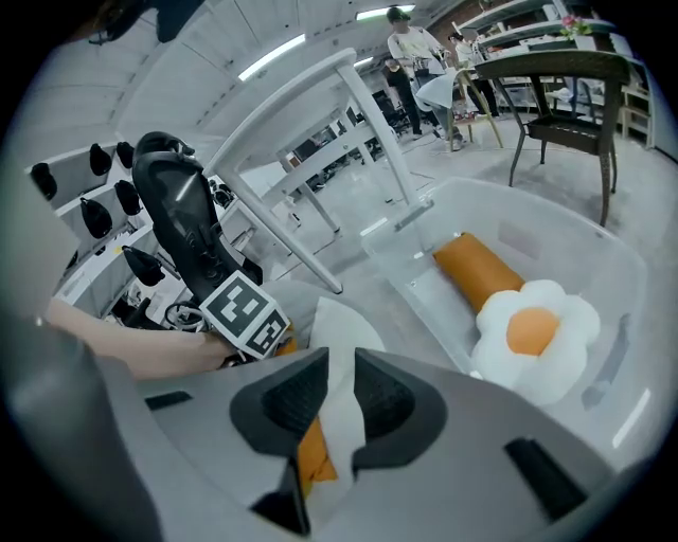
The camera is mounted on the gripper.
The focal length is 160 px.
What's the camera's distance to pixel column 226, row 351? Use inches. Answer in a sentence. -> From where the picture was taken, pixel column 226, row 351 is about 6.3 inches away.
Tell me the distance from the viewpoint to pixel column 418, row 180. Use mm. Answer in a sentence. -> Relative to the camera, pixel column 418, row 180 sits at a depth of 1208 millimeters.
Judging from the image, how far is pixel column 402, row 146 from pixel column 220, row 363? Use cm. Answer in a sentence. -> The distance separating pixel column 402, row 146 and pixel column 220, row 363 is roughly 346.6 centimeters.
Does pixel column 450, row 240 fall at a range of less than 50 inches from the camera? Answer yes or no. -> yes
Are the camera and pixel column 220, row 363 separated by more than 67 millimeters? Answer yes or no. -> yes
